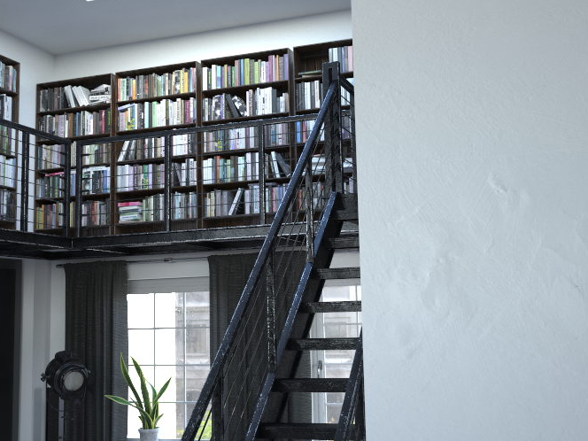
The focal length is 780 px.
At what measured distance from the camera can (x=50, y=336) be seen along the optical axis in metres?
7.76

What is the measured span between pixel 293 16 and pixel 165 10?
3.77 ft

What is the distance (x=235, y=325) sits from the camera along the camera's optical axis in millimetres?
3182

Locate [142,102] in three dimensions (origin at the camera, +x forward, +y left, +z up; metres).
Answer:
(7.43, 1.43, 1.11)

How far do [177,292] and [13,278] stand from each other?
1549 mm

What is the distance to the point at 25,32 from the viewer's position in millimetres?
7435

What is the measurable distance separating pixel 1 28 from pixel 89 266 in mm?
2347

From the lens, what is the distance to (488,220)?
1.83 metres

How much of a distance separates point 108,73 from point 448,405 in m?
6.32

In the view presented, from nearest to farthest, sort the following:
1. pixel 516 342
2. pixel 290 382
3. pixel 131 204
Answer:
pixel 516 342
pixel 290 382
pixel 131 204

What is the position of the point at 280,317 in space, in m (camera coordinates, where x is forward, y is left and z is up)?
(6.78, 0.12, -0.84)

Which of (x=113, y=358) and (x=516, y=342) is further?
(x=113, y=358)

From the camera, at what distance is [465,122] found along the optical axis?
1.87m

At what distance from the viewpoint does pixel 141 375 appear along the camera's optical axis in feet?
23.0

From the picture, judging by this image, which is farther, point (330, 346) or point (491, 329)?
point (330, 346)

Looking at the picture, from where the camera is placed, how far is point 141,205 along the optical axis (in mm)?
7294

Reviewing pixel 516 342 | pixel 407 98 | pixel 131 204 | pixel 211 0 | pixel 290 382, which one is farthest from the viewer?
pixel 131 204

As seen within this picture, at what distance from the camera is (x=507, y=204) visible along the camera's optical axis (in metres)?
1.82

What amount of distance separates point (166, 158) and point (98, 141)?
68 centimetres

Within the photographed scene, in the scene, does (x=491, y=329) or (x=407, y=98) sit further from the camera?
(x=407, y=98)

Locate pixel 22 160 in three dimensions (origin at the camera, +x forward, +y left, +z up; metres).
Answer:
(6.19, 2.12, 0.47)

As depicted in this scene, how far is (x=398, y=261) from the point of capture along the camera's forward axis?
190 centimetres

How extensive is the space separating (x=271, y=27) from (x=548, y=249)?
5.84m
